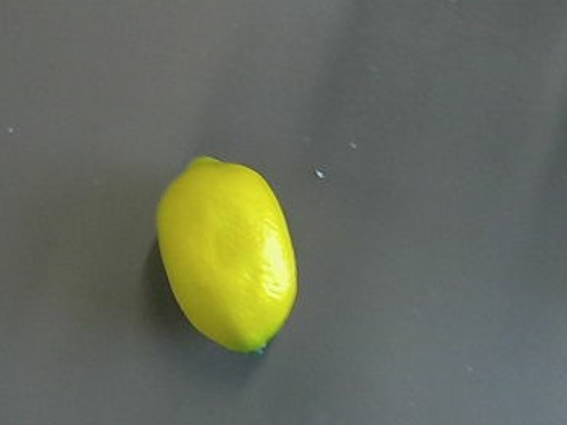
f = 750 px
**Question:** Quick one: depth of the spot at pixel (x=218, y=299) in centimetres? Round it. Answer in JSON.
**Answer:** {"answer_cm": 33}

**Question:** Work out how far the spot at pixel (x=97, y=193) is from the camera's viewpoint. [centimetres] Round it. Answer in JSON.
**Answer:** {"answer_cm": 39}

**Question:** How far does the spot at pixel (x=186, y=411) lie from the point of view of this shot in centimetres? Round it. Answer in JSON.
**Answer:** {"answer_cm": 38}

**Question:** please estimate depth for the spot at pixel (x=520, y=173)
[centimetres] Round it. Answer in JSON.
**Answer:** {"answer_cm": 39}

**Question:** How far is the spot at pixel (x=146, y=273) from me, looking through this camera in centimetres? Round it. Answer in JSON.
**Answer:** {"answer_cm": 39}

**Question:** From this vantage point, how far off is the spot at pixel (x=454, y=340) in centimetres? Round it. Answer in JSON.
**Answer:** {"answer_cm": 38}

